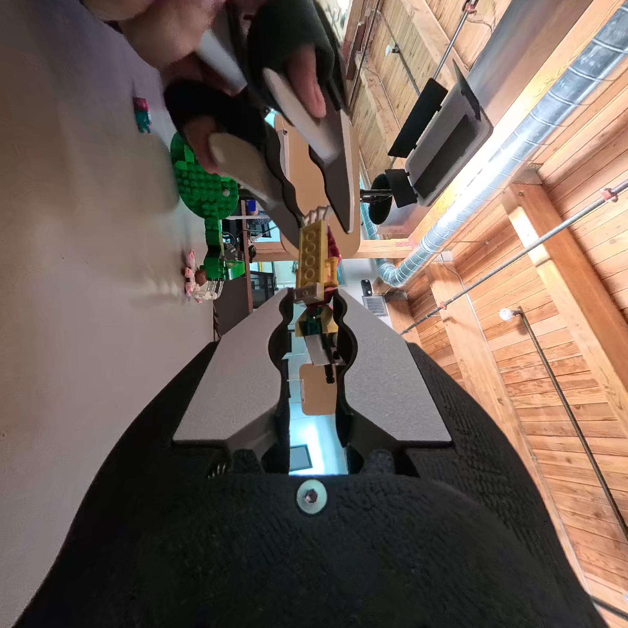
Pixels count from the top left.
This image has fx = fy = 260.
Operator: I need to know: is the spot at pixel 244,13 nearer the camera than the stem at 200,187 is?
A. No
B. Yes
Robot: B.
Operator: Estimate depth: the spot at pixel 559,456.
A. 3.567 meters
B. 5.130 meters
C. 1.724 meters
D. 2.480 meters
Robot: D.
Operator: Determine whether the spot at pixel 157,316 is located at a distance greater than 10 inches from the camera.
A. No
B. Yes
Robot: A.
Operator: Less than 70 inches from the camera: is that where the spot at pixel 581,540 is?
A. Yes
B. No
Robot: B.
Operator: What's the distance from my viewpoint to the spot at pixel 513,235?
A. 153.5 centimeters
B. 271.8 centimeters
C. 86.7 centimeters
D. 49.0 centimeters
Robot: B.
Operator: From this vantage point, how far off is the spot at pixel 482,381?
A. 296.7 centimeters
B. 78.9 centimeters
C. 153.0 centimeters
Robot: A.
